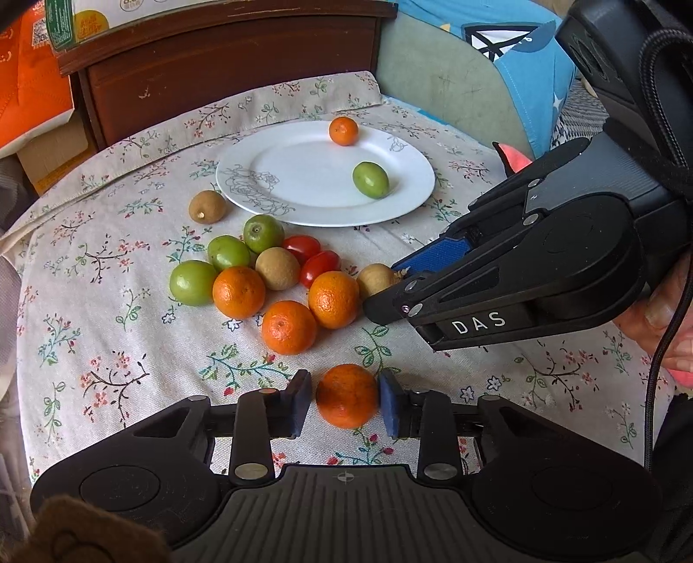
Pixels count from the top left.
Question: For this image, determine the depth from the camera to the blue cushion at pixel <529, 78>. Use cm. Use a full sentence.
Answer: The distance between the lens and the blue cushion at pixel <529, 78> is 29.2 centimetres.

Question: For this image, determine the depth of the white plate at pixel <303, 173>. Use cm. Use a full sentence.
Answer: The distance between the lens and the white plate at pixel <303, 173> is 28.6 centimetres.

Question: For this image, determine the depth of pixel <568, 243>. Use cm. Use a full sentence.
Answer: The distance between the lens and pixel <568, 243> is 7.6 centimetres.

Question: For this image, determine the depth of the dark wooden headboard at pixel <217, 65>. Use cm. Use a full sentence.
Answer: The distance between the lens and the dark wooden headboard at pixel <217, 65> is 30.8 centimetres.

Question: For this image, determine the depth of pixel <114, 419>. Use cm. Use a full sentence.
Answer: The distance between the lens and pixel <114, 419> is 14.4 centimetres.

